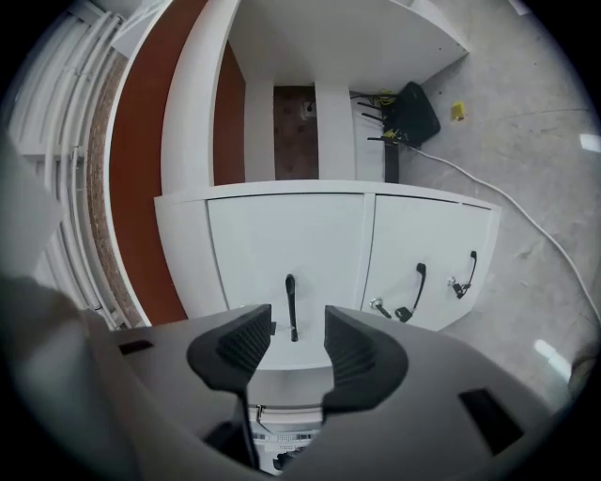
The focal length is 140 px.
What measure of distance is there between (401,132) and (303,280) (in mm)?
766

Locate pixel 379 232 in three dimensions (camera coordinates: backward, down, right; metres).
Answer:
(-0.155, -0.006, 0.097)

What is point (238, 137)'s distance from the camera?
0.435 meters

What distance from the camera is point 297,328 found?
0.598 ft

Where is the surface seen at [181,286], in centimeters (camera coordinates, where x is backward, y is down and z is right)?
(-15.5, 6.6, -15.6)

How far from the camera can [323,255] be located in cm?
15.8

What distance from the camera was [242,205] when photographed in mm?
140

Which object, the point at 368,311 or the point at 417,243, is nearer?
the point at 417,243

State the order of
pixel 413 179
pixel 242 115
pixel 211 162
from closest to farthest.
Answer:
pixel 211 162, pixel 242 115, pixel 413 179

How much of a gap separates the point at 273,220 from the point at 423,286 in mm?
229

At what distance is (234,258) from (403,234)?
20.8cm

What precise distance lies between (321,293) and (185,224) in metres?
0.183

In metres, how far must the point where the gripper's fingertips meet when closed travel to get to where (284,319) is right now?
0.092

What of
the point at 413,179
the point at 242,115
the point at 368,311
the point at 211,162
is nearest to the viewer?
the point at 211,162

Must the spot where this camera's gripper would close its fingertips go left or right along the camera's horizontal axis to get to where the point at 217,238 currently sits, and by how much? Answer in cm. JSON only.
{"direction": "left", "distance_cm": 8.2}

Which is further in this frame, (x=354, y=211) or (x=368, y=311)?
(x=368, y=311)

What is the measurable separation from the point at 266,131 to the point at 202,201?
56.2 centimetres

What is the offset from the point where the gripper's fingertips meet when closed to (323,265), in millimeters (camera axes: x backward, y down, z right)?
(-54, -21, 37)

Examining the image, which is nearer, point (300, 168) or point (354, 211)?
point (354, 211)

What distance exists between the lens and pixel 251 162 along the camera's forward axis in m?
0.547

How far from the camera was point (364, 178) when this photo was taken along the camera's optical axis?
58.5 centimetres

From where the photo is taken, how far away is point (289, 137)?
583 mm

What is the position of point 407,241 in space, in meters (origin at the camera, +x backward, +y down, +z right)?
(-0.161, 0.006, 0.144)

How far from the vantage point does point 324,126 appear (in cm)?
47.1

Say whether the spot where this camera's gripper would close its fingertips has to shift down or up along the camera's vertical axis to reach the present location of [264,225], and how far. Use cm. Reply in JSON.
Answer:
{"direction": "up", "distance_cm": 6.5}

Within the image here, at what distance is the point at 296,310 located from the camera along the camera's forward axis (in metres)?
0.174

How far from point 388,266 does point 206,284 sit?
236mm
